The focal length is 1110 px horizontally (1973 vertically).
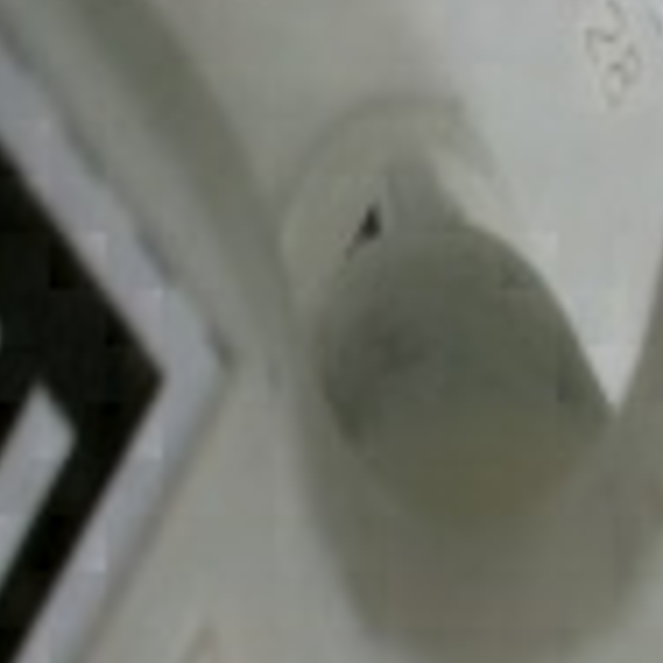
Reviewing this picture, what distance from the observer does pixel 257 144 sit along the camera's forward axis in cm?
17.8

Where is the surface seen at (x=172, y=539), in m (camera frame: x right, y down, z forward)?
(-0.008, 0.006, 0.059)

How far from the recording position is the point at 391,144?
0.17m

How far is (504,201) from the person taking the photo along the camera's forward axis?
0.573 feet

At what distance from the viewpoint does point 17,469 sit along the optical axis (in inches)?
2.45

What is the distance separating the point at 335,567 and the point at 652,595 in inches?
0.68

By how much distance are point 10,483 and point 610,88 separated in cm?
13.4

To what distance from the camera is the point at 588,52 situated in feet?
0.58

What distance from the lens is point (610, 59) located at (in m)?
0.18

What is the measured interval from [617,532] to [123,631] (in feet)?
0.09

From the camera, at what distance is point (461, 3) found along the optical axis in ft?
0.58

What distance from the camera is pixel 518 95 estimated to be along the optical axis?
0.583ft

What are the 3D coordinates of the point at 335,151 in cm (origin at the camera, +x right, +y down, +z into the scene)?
(0.1, -1.6, 17.6)

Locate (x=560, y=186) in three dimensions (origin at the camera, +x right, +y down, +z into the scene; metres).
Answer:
(0.037, -0.013, 0.180)

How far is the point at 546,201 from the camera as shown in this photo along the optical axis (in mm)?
180

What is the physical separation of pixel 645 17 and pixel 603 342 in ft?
0.10
